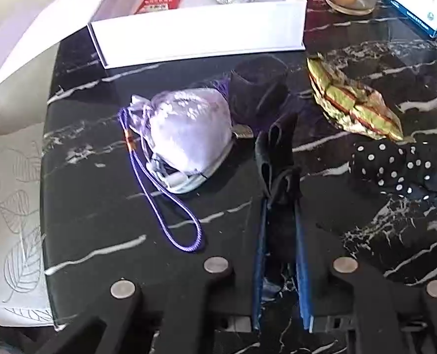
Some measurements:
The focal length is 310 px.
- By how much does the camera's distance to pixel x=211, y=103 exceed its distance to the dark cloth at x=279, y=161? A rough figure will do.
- 9 centimetres
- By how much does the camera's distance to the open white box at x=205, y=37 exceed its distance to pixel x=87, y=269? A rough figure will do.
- 8 centimetres
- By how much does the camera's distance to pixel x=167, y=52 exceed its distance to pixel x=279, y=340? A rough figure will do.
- 14 centimetres
